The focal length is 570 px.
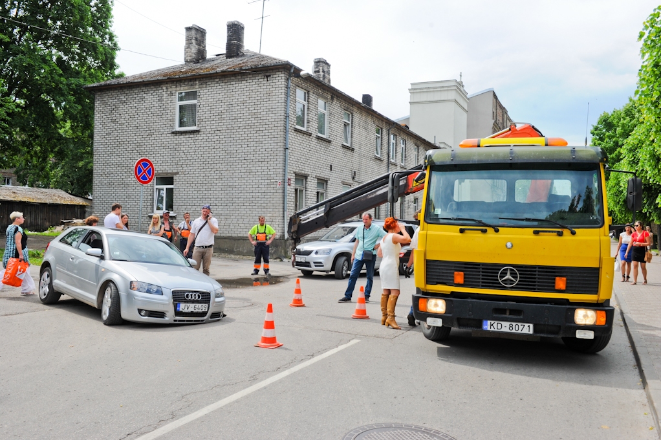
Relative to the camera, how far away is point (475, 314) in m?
6.35

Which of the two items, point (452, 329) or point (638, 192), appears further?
point (452, 329)

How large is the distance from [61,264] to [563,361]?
310 inches

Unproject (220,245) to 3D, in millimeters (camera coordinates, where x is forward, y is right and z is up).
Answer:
(21656, -4216, -977)

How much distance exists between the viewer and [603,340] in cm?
664

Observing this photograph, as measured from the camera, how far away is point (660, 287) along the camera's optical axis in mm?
15484

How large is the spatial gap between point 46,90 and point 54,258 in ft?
59.4

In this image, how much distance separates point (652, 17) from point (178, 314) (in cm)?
1003

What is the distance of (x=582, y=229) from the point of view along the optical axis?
20.3 feet

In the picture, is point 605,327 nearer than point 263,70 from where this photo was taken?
Yes

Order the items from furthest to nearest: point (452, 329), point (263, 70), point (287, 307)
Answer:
point (263, 70), point (287, 307), point (452, 329)

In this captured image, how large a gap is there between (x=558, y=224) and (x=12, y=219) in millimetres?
9577

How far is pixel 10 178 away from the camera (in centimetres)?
7456

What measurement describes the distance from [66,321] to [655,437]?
25.1 ft

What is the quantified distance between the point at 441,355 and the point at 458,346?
2.23 ft

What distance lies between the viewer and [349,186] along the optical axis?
26.7 m

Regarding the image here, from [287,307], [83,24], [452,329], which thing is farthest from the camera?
[83,24]

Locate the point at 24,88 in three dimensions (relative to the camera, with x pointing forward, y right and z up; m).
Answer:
(25.28, -13.64, 5.85)

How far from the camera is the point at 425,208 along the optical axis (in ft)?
22.3

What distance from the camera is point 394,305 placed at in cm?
861

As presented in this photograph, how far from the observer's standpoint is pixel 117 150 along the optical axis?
2392 centimetres

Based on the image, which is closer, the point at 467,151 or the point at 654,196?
the point at 467,151

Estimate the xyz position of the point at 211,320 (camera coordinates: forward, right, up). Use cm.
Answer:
(872, -183, -155)
